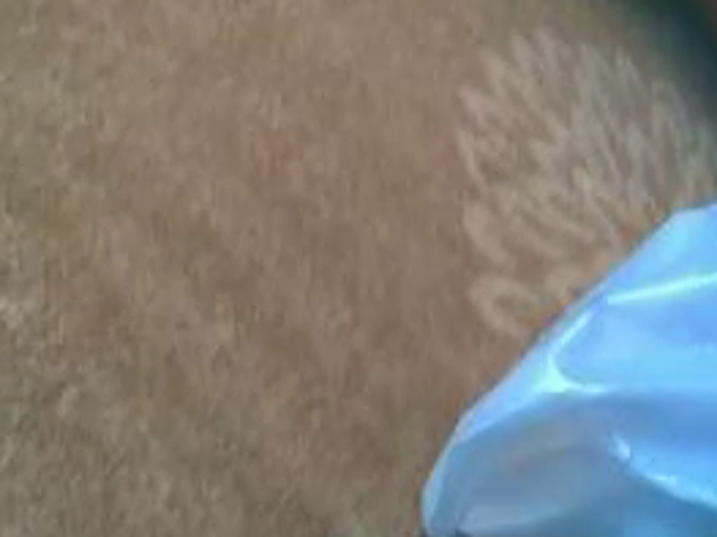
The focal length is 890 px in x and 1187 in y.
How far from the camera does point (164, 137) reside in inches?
18.09

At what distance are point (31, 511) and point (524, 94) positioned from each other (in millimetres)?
444

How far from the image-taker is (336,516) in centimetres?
41.2

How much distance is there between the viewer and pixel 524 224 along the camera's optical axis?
1.941 feet

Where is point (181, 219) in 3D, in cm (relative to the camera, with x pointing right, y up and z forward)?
(-8.6, 1.8, 44.1)

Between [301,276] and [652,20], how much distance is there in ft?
1.740

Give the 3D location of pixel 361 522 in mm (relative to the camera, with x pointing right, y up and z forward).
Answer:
(2, -89, 416)

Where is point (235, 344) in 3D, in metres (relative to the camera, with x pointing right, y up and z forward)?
(-0.057, -0.027, 0.425)

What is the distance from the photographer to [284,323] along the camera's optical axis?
447mm

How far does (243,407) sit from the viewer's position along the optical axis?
16.17 inches

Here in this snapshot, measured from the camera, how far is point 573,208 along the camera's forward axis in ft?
2.079

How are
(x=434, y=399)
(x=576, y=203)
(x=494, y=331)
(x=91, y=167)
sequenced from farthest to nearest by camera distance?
(x=576, y=203), (x=494, y=331), (x=434, y=399), (x=91, y=167)

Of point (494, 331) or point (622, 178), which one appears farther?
point (622, 178)

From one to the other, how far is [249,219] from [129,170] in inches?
2.49

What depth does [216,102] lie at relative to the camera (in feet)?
1.615

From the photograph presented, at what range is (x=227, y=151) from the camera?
47.9cm

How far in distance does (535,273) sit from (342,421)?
19.1 centimetres

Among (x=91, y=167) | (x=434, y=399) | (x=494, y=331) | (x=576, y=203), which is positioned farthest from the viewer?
(x=576, y=203)

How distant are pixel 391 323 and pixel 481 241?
0.100 meters

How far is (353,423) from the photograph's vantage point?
0.441 metres

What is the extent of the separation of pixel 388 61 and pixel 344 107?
6.2cm

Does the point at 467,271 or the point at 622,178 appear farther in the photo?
the point at 622,178

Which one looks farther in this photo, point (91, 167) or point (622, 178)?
point (622, 178)
